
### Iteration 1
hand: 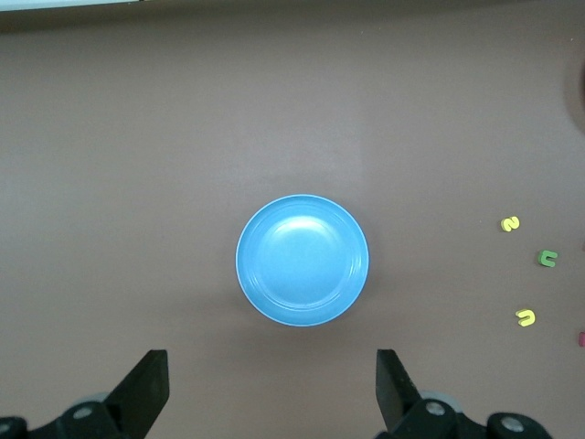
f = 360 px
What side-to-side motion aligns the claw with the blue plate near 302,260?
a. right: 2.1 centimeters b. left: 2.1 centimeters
a

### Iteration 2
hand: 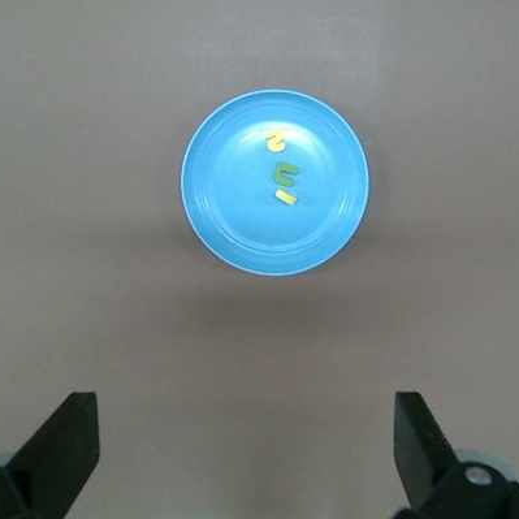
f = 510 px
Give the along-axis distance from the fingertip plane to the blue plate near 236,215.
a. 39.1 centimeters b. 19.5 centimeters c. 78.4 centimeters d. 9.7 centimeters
a
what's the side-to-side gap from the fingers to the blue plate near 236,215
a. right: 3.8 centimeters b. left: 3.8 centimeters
b
